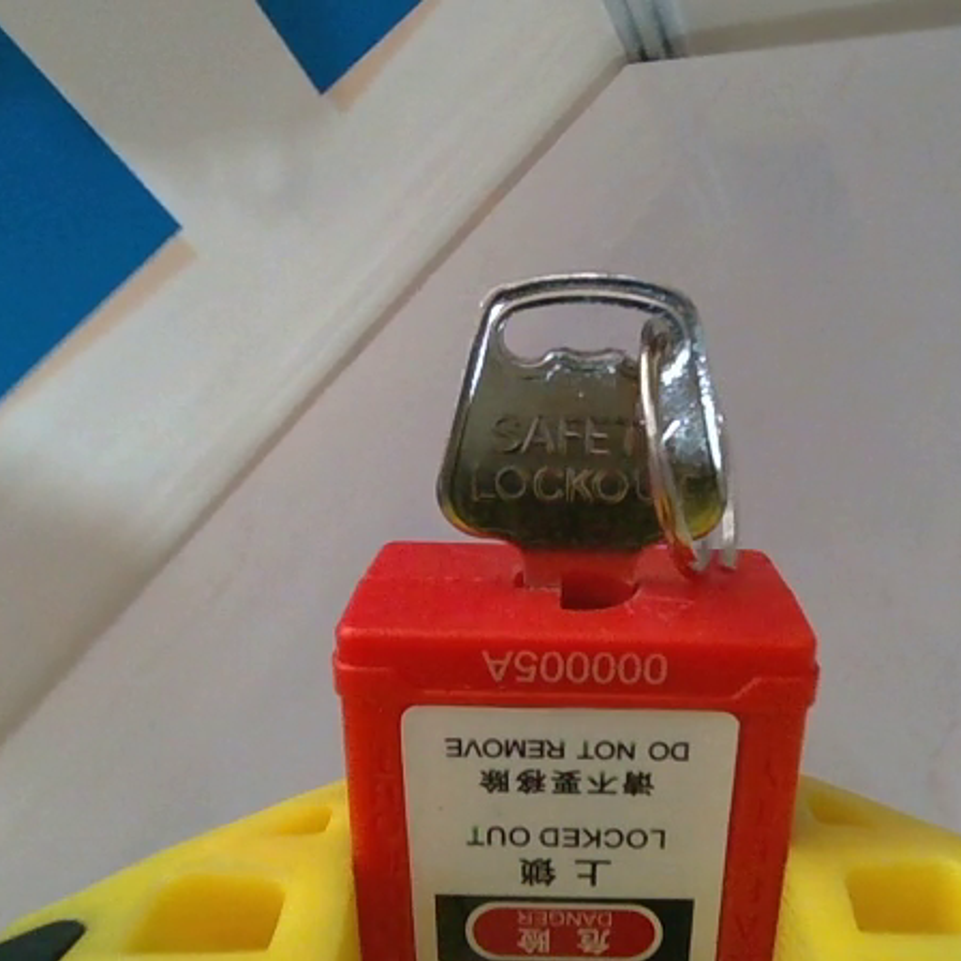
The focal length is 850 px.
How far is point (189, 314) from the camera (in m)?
0.50
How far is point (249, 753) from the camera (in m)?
0.38
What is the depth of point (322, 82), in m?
0.52
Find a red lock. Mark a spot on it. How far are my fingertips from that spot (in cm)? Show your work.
Where the fingertips would meet: pixel (570, 827), depth ≈ 9.4 cm
Red lock: pixel (571, 751), depth ≈ 6.8 cm
Forward = object depth − fingertip depth = 6.8 − 9.4 = -2.6 cm
Right of the fingertips ≈ 0.0 cm
Down from the fingertips ≈ -1.6 cm
Distance = √(forward² + right² + down²) = √((-2.6)² + 0.0² + (-1.6)²) = 3.1 cm
